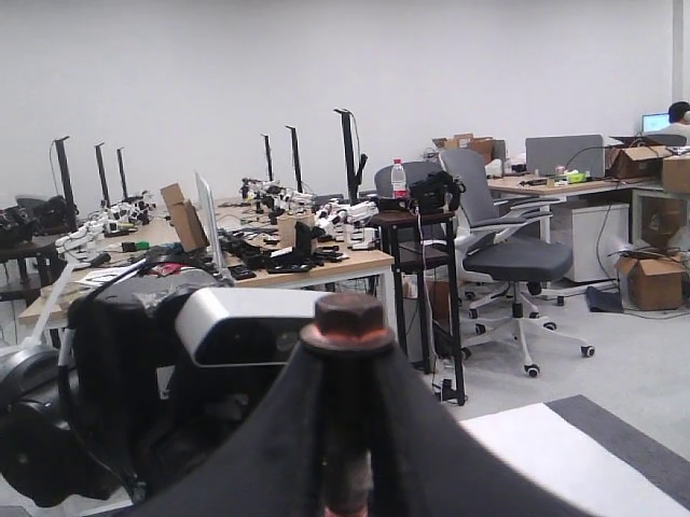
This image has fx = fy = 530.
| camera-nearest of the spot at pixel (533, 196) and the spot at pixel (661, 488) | the spot at pixel (661, 488) |
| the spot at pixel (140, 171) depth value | 4.29 m |
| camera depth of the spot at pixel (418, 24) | 4.55 m |
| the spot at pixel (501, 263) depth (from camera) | 2.58 m |
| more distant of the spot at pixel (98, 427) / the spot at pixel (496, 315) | the spot at pixel (496, 315) |
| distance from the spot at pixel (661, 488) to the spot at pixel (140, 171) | 4.27 m |
